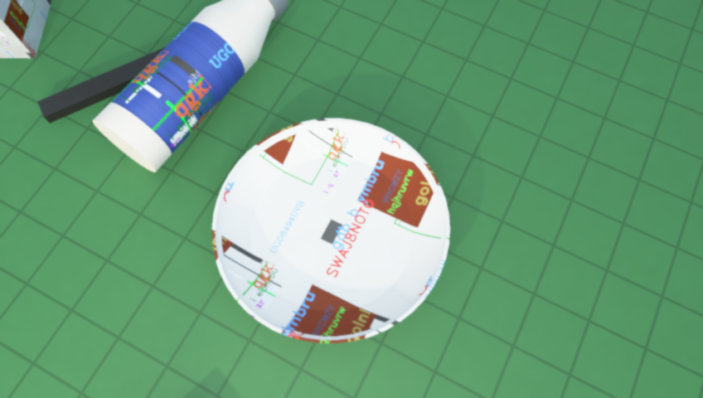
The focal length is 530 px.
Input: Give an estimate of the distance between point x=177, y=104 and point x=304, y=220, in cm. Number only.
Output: 11
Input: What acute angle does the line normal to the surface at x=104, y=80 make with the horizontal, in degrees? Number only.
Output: 90
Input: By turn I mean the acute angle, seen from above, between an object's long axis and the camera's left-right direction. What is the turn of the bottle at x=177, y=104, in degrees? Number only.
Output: 55
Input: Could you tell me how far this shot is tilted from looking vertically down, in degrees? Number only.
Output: 22
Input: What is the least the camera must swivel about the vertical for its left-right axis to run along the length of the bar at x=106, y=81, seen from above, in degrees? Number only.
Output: 29
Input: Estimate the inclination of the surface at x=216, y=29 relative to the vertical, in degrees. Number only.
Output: 77
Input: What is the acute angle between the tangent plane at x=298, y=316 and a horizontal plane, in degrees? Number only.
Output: 32
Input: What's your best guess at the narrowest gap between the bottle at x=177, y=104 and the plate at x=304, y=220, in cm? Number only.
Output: 4
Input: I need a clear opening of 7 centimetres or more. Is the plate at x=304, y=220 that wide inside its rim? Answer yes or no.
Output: yes
